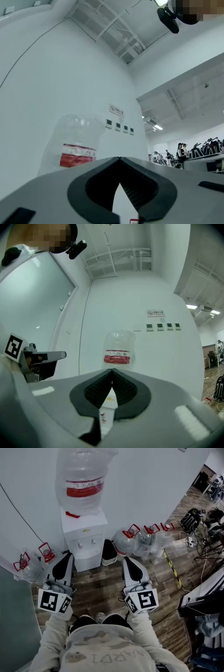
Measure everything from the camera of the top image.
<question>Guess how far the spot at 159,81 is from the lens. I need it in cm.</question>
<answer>141.2cm</answer>
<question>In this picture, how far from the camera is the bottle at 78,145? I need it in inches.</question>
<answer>15.7in</answer>
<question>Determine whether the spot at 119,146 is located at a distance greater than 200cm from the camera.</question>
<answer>no</answer>
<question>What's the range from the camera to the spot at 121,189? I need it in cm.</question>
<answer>71.1cm</answer>
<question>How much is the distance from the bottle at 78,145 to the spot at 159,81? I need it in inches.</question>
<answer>62.0in</answer>
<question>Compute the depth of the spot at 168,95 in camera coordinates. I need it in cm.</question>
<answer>323.3cm</answer>
